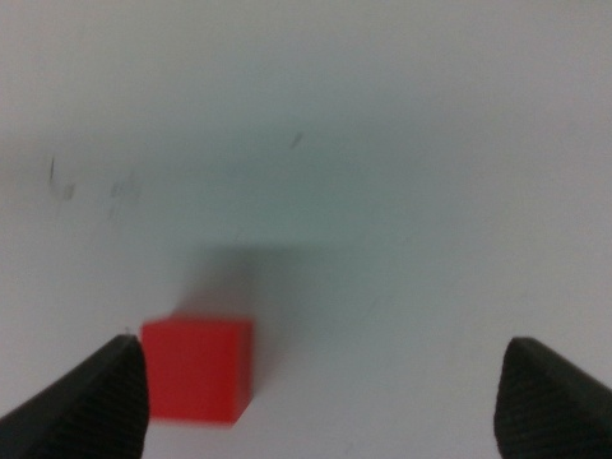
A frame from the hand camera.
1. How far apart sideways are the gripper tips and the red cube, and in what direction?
Roughly 5.4 centimetres to the left.
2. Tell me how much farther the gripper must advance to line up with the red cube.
Estimated 15.3 centimetres.
